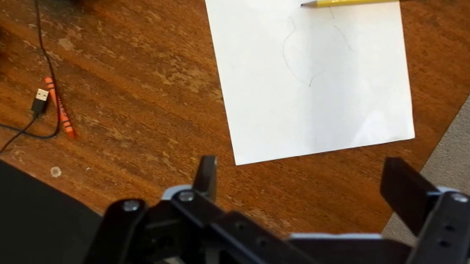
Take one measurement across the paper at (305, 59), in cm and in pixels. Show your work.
True size: about 21.7 cm
Endpoints: (219, 73), (404, 45)
Size in the image = sqrt((404 - 219)^2 + (73 - 45)^2) = 187 px
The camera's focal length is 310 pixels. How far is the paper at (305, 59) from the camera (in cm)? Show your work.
Depth = focal length * true size / size in the image = 310 * 21.7 / 187 = 36.0 cm
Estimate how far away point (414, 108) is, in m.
0.363
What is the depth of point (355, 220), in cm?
38.9
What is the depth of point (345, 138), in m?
0.375
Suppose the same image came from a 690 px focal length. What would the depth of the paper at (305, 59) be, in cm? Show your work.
Depth = focal length * true size / size in the image = 690 * 21.7 / 187 = 80.1 cm
